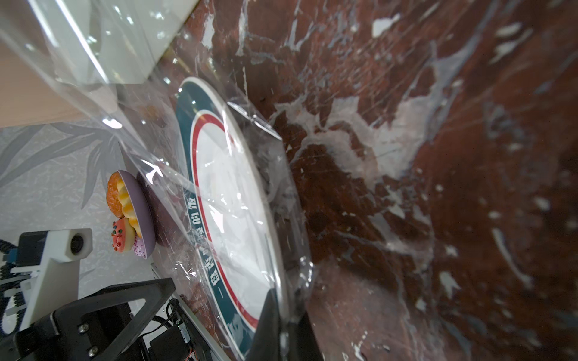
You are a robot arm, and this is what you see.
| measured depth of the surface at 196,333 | 37 centimetres. |
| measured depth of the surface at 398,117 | 7 centimetres. |
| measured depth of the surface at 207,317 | 31 centimetres. |
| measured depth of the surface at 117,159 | 59 centimetres. |
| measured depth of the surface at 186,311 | 41 centimetres. |
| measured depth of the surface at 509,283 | 6 centimetres. |
